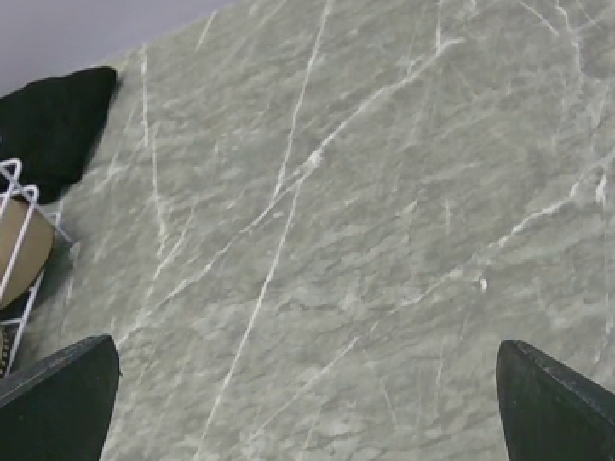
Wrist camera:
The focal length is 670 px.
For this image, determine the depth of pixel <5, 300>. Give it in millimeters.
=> 546 mm.
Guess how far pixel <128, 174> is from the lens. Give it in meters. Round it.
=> 0.63 m.
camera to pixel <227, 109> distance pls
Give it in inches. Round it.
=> 24 in.
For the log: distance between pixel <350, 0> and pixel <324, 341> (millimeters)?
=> 353 mm.
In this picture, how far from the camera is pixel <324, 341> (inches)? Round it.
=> 17 in.
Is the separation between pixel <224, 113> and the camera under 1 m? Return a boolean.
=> True
